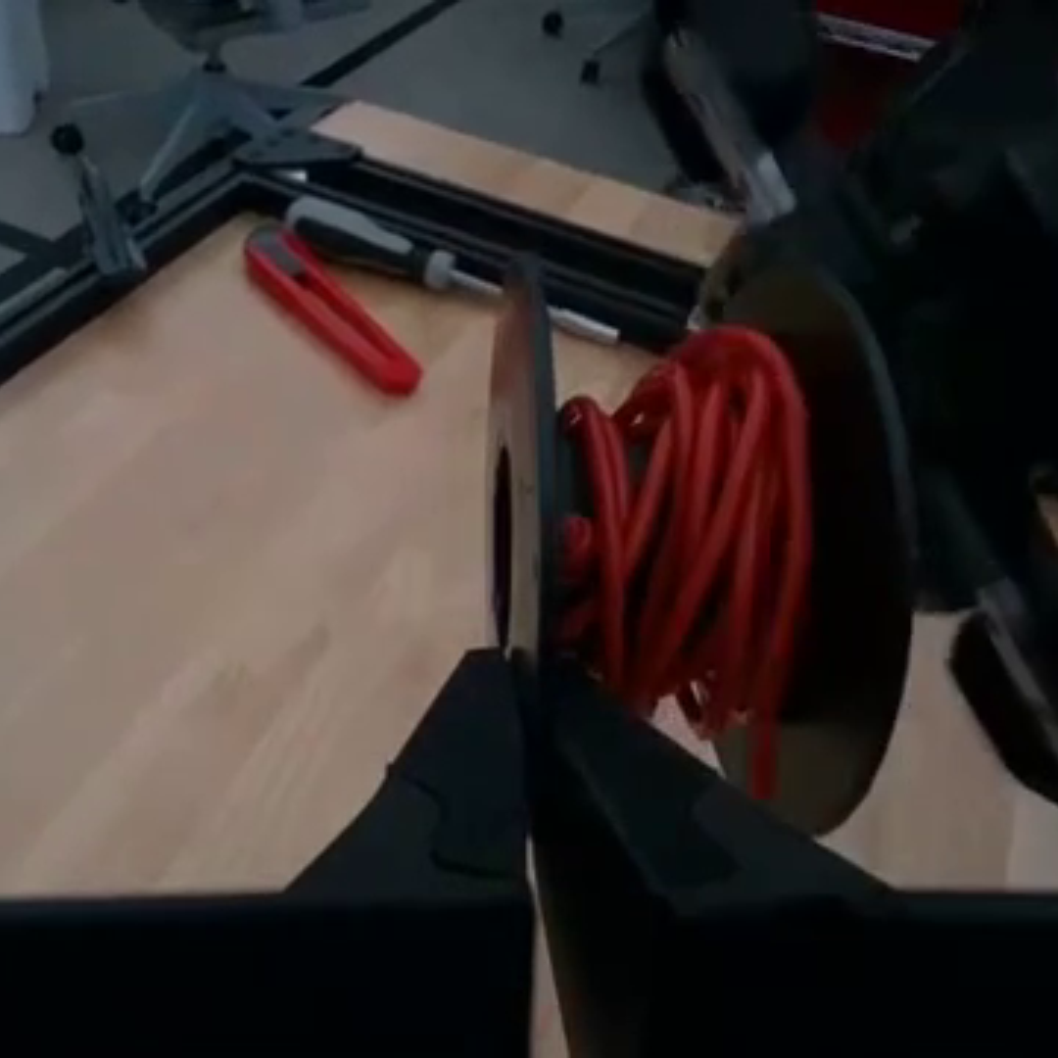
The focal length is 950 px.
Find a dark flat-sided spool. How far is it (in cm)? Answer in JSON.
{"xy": [789, 304], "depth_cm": 11.7}
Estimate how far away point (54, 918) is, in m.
0.035
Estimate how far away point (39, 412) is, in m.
0.441
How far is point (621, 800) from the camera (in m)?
0.071
